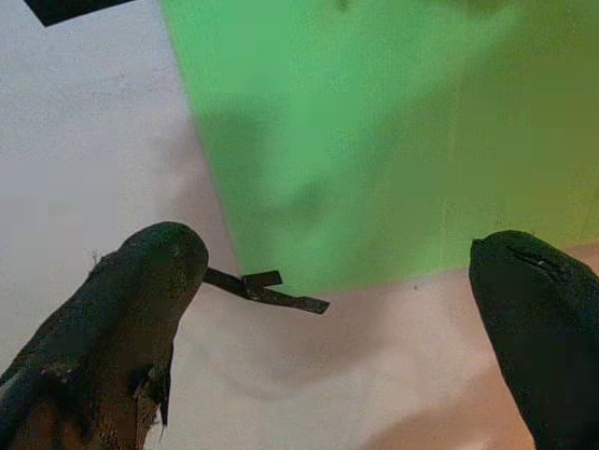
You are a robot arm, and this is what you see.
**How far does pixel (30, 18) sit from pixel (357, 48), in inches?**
6.8 inches

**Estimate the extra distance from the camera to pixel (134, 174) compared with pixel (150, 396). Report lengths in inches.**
8.1 inches

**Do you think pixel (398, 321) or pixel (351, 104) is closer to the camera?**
pixel (351, 104)

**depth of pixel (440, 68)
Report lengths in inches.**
10.2 inches

